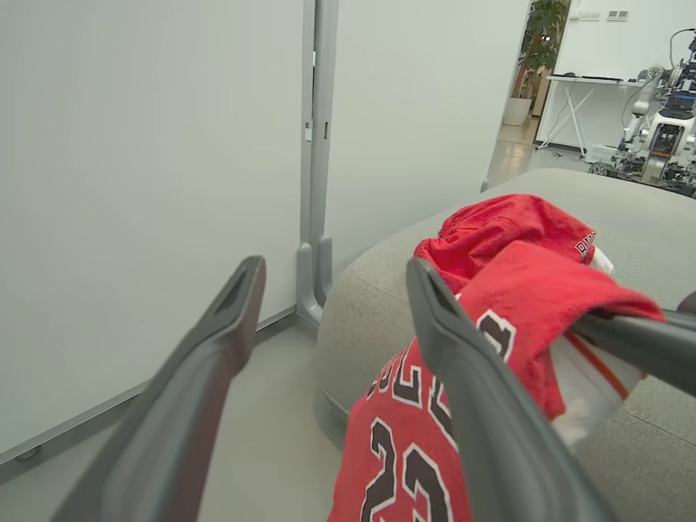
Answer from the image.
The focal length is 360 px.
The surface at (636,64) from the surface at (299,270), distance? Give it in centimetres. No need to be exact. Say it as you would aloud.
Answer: Three hundred forty-seven centimetres
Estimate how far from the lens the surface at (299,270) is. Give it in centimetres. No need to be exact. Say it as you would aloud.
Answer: Eighty-one centimetres
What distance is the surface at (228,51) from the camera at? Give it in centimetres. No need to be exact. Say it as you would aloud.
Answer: Fifty-one centimetres
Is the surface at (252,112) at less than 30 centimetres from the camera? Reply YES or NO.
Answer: NO
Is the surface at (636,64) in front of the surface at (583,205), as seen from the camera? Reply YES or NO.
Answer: NO
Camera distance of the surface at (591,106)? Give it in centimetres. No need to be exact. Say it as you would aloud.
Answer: Three hundred twelve centimetres
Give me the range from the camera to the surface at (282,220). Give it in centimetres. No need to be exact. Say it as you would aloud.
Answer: Seventy-two centimetres
